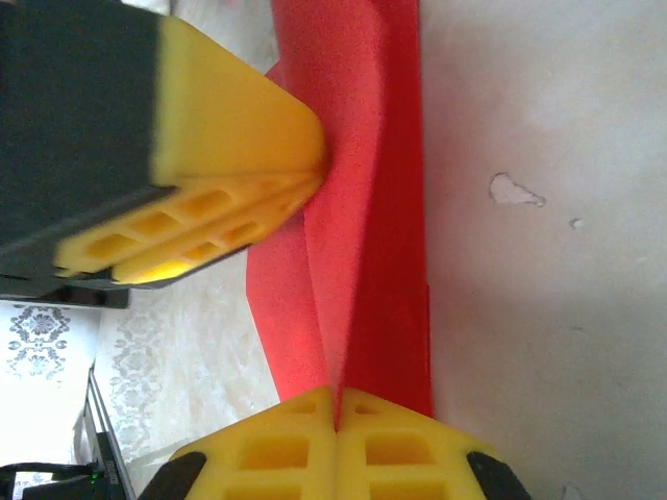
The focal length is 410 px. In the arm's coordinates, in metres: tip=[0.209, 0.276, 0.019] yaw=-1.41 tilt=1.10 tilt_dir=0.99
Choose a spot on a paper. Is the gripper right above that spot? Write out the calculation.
Paper: at (365, 240)
Where the gripper would land: (379, 403)
Error right in the image: about 0.006 m, after correcting for the viewing angle (in raw pixels, the point is left of the landing spot)
Error up in the image: about 0.038 m
Image right, in the arm's axes = (cos(yaw), sin(yaw)) = (cos(-1.41), sin(-1.41)) = (0.160, -0.987)
Image up, in the arm's axes = (-sin(yaw), cos(yaw)) = (0.987, 0.160)
Move = error right * image right + error up * image up = 0.006 * (0.160, -0.987) + 0.038 * (0.987, 0.160) = (0.038, 0.000) m
Target = tip + move = (0.209, 0.276) + (0.038, 0.000) = (0.247, 0.276) m
Distance to move = sqrt(0.038^2 + 0.000^2) = 0.038 m
Lined up (within 0.02 m)? 0.038 >= 0.02, so no
